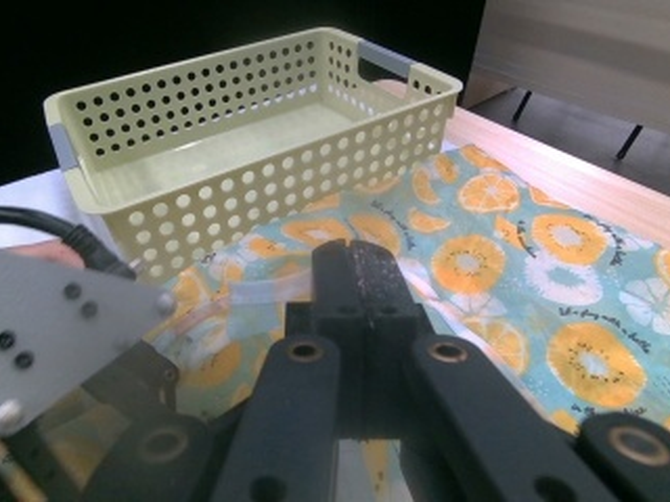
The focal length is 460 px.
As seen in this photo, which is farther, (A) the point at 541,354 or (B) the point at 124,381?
(A) the point at 541,354

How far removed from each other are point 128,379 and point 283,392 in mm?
153

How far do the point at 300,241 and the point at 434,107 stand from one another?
0.483 ft

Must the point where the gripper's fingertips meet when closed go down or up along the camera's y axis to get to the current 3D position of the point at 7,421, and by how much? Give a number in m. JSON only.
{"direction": "down", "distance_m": 0.040}

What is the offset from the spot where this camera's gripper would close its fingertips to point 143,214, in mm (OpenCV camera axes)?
(-116, -28, 151)

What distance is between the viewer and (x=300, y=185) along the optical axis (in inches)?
12.76

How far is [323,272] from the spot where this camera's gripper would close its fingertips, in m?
0.016

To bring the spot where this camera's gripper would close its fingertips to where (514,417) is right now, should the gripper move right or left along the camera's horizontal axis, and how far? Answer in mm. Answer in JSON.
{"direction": "right", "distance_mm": 20}

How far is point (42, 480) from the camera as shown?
0.150 meters

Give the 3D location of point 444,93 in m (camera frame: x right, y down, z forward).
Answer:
(0.087, -0.126, 0.367)

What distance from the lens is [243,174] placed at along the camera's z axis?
0.973ft

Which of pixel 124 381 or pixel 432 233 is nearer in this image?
pixel 124 381

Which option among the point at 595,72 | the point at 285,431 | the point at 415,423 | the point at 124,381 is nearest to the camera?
the point at 285,431

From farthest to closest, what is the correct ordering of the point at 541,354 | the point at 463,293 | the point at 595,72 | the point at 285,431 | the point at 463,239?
1. the point at 595,72
2. the point at 463,239
3. the point at 463,293
4. the point at 541,354
5. the point at 285,431

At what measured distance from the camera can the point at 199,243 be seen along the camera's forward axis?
0.303 m

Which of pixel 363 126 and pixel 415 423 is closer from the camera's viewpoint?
pixel 415 423

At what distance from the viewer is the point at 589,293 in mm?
287

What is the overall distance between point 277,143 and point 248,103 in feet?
0.194

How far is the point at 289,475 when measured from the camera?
0.154ft

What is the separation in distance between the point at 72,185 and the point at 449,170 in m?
0.278

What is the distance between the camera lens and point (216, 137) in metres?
0.476

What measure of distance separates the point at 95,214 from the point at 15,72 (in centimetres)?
61.1

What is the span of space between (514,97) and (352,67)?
1.857 m

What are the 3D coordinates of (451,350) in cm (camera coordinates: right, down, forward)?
(1.8, 1.6, 7.3)

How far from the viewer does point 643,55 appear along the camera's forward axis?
1.236 meters

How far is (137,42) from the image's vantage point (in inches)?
30.42

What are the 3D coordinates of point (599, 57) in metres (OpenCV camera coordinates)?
(0.743, -0.546, 1.320)
